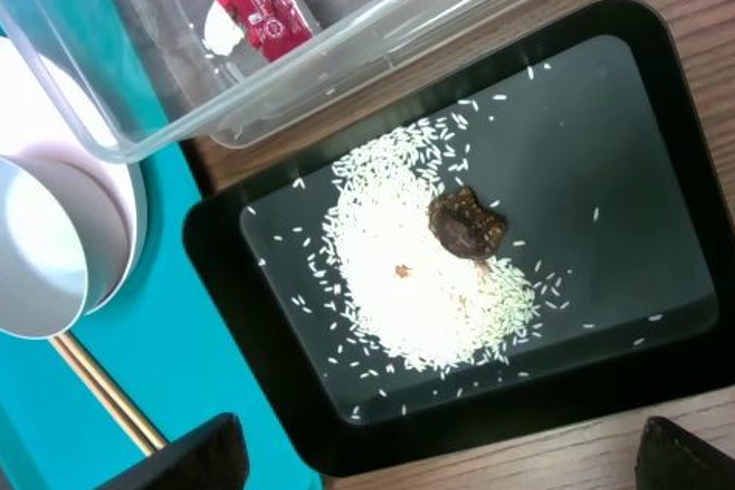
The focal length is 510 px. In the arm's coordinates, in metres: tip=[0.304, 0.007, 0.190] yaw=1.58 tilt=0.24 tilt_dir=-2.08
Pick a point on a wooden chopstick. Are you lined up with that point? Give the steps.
Wooden chopstick: pixel (100, 394)
Spot straight below the gripper: (516, 216)
Gap right in the image ≈ -0.312 m
Gap up in the image ≈ -0.156 m
Image right, in the arm's axes = (cos(yaw), sin(yaw)) = (cos(1.58), sin(1.58)) = (-0.009, 1.000)
Image up, in the arm's axes = (-sin(yaw), cos(yaw)) = (-1.000, -0.009)
Move = gap right * image right + gap up * image up = -0.312 * (-0.009, 1.000) + (-0.156) * (-1.000, -0.009) = (0.159, -0.311) m
New position = tip + move = (0.304, 0.007) + (0.159, -0.311) = (0.463, -0.304) m
Distance to move = sqrt(0.159^2 + (-0.311)^2) = 0.349 m
Lined up (within 0.02 m)? 0.349 >= 0.02, so no
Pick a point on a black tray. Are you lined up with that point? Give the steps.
Black tray: pixel (590, 143)
Spot straight below the gripper: (516, 216)
Gap right in the image ≈ 0.035 m
Gap up in the image ≈ 0.040 m
Image right, in the arm's axes = (cos(yaw), sin(yaw)) = (cos(1.58), sin(1.58)) = (-0.009, 1.000)
Image up, in the arm's axes = (-sin(yaw), cos(yaw)) = (-1.000, -0.009)
Move = gap right * image right + gap up * image up = 0.035 * (-0.009, 1.000) + 0.040 * (-1.000, -0.009) = (-0.040, 0.035) m
New position = tip + move = (0.304, 0.007) + (-0.040, 0.035) = (0.264, 0.042) m
Distance to move = sqrt((-0.040)^2 + 0.035^2) = 0.053 m
Lined up (within 0.02 m)? 0.053 >= 0.02, so no
